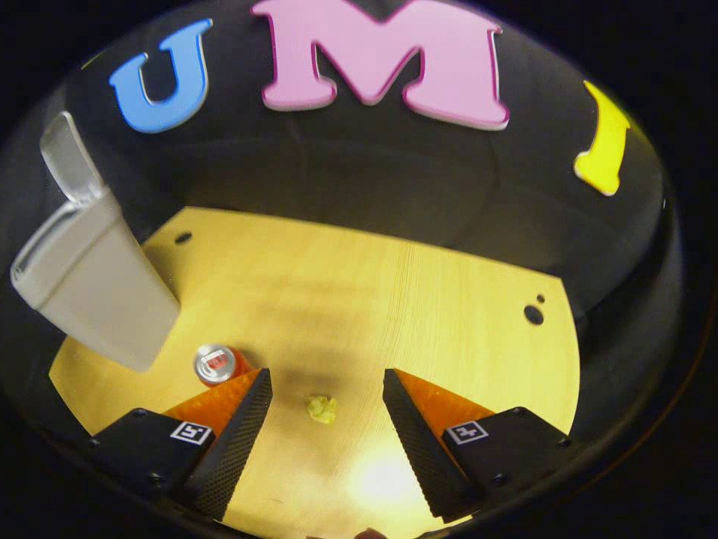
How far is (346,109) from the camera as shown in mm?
294

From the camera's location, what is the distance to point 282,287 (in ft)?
1.44

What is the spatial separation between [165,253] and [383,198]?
582mm

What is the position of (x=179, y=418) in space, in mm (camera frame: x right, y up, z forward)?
(-75, -76, 62)

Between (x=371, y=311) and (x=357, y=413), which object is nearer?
(x=357, y=413)

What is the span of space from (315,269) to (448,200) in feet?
0.99

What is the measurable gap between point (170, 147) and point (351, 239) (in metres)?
0.53

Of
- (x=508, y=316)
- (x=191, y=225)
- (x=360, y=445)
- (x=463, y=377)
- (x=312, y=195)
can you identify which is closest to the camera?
(x=360, y=445)

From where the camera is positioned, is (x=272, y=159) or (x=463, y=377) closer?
(x=463, y=377)

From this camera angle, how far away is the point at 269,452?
0.22 m

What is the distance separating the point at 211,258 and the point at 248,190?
206 mm

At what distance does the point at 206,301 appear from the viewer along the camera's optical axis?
40.2 cm

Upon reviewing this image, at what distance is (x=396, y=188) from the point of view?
419mm

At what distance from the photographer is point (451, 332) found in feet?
1.25

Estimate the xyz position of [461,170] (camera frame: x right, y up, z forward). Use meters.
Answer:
(0.180, 0.186, 0.345)

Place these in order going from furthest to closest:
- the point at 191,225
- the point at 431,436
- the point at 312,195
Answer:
the point at 191,225, the point at 312,195, the point at 431,436

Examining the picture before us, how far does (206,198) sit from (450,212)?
1.995 ft

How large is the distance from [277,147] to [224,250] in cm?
30.4

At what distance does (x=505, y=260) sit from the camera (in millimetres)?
496

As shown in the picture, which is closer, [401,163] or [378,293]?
[401,163]

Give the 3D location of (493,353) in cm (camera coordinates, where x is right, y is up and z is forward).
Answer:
(24.7, -16.2, 35.2)

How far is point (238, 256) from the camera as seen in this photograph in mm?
493

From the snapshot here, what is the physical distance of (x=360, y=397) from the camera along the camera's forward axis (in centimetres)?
29.8
